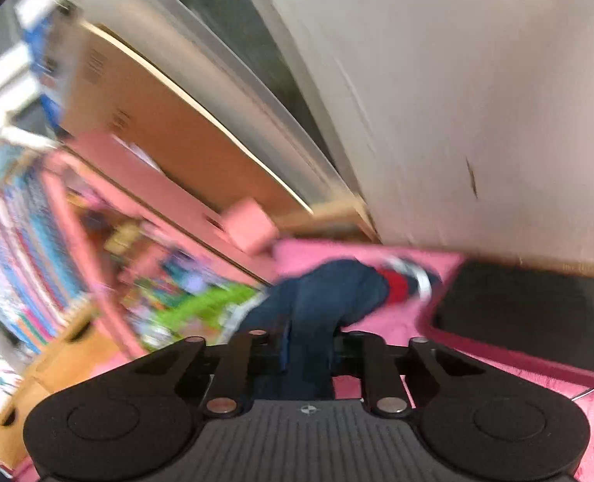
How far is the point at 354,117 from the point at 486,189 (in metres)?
0.116

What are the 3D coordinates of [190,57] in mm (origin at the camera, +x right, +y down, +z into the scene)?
(-72, -122, 157)

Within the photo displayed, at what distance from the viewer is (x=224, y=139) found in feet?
0.660

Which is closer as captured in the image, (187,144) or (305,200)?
(187,144)

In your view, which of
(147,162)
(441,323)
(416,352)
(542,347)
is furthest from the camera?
(147,162)

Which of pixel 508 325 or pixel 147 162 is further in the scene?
pixel 147 162

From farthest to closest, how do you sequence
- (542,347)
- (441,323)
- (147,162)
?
(147,162) → (441,323) → (542,347)

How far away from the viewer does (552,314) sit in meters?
0.111

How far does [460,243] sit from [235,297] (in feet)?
0.623

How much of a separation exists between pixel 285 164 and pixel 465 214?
148 mm

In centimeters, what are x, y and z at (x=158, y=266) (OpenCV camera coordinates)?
(-11.5, 2.0, 22.2)

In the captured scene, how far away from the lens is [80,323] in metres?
0.307

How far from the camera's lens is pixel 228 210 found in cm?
23.9

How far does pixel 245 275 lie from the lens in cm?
23.2

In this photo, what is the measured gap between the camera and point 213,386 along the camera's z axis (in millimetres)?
63

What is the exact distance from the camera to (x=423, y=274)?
19.4cm

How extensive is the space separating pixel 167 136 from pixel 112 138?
0.174ft

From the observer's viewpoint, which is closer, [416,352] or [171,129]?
[416,352]

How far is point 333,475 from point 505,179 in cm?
20.7

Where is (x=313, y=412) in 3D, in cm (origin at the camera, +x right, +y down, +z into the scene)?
(0.3, 3.6, 5.4)

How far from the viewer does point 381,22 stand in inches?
5.86

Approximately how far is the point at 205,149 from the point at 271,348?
0.165m

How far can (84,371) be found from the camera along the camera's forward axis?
29.9 cm
